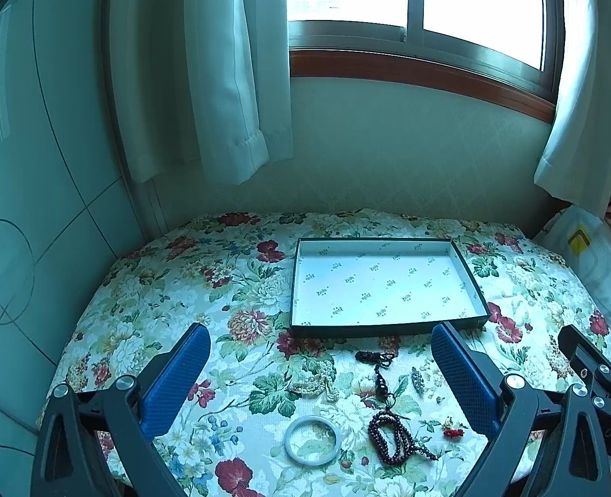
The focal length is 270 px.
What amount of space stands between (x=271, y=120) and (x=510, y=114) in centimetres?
66.5

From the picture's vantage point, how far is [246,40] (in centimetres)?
38.7

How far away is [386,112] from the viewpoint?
58.4 cm

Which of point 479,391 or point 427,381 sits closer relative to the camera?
point 479,391

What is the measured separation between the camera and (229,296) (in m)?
0.465

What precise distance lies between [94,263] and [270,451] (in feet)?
2.033

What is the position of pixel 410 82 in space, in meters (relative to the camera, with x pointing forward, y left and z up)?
(0.527, -0.250, 0.407)

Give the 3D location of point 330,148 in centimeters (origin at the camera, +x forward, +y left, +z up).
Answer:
(65.2, -6.1, 25.7)

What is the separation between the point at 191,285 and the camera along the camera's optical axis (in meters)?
0.488

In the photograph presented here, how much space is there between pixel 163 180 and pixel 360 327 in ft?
2.316

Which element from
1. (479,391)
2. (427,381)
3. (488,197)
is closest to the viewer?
(479,391)

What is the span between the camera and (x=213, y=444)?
10.23 inches

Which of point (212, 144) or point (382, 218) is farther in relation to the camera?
point (382, 218)

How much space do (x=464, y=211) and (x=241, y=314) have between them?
0.708 m

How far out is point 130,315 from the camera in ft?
1.385

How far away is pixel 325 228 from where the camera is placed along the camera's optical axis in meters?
0.636

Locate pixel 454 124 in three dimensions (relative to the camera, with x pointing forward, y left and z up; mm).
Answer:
(578, -390, 334)

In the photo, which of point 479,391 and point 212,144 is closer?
point 479,391

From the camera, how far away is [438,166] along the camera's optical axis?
65.5 cm

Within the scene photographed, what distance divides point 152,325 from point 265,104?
48.0 centimetres

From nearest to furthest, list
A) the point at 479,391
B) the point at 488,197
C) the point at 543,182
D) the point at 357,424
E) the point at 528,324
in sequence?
the point at 479,391, the point at 357,424, the point at 528,324, the point at 543,182, the point at 488,197

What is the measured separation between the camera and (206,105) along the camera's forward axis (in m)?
0.406

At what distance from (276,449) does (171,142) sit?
67.4cm
